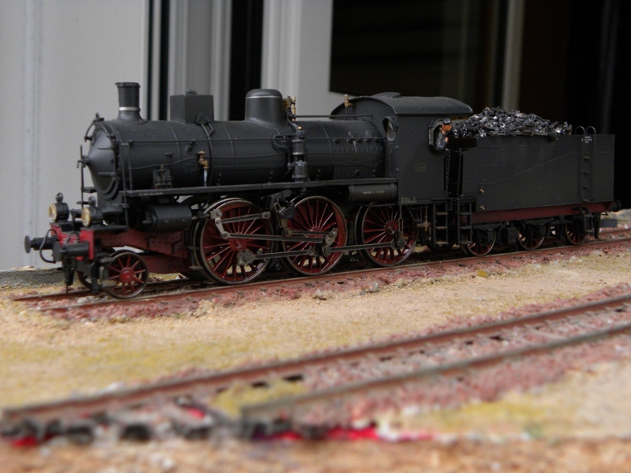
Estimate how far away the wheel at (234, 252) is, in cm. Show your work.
Edges: (234, 198), (234, 284)
Real span ≈ 2.2 cm
Apparent span = 284 - 198 = 86 px
Focal length ≈ 950 px
Distance = focal length × real span / apparent span = 950 × 2.2 / 86 = 24.3 cm
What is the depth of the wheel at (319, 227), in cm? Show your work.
Edges: (314, 196), (314, 275)
Real span ≈ 2.1 cm
Apparent span = 275 - 196 = 79 px
Distance = focal length × real span / apparent span = 950 × 2.1 / 79 = 25.3 cm
